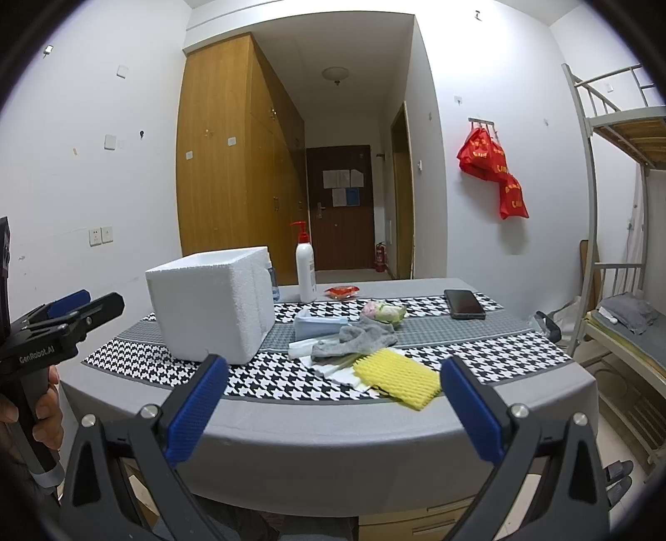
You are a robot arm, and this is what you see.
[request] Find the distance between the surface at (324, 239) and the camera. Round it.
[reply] About 14 feet
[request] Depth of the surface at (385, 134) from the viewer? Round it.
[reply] About 10 feet
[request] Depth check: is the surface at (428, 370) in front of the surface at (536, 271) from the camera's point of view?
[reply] Yes
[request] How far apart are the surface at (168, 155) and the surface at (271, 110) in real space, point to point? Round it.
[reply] About 4 feet
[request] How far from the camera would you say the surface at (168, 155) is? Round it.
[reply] About 5 feet
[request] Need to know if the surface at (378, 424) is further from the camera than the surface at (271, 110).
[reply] No
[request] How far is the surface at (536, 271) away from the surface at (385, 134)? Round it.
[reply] About 9 feet
